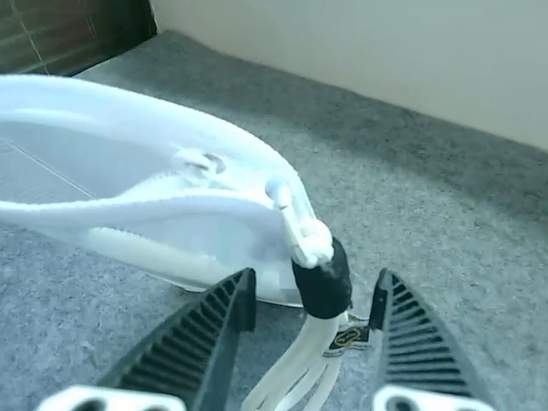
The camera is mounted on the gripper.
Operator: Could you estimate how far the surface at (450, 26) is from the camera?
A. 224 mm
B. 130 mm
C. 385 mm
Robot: C
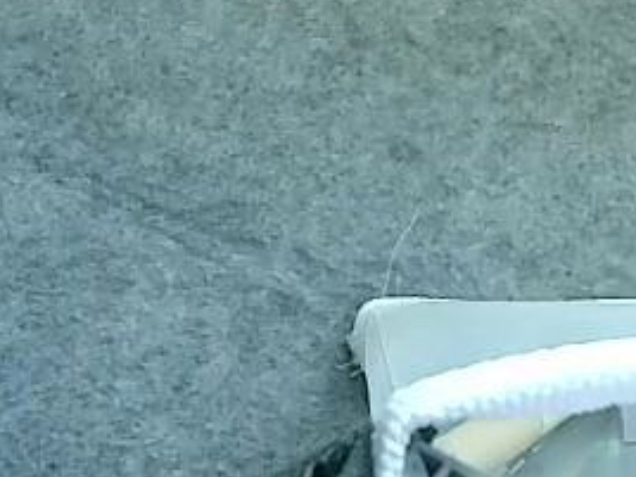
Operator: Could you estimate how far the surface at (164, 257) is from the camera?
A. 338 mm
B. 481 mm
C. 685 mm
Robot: A
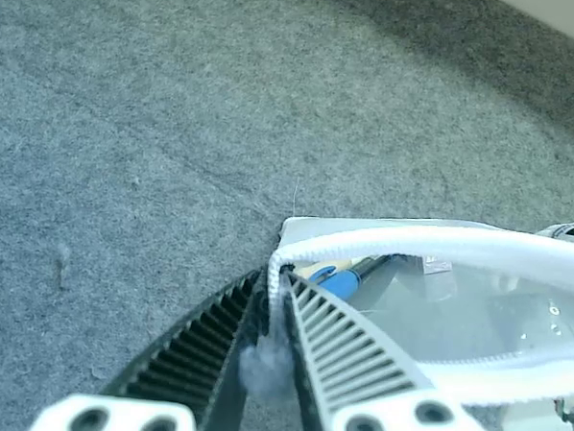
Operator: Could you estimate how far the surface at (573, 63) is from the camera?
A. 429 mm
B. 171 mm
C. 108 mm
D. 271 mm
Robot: A
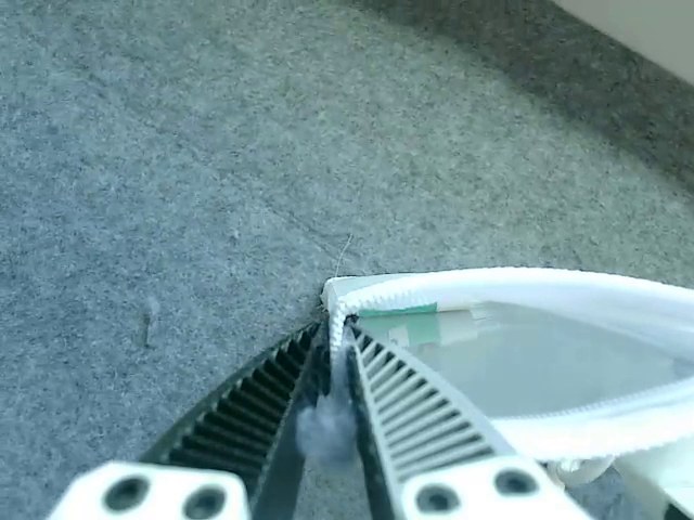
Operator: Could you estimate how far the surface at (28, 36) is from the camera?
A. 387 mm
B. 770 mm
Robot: A
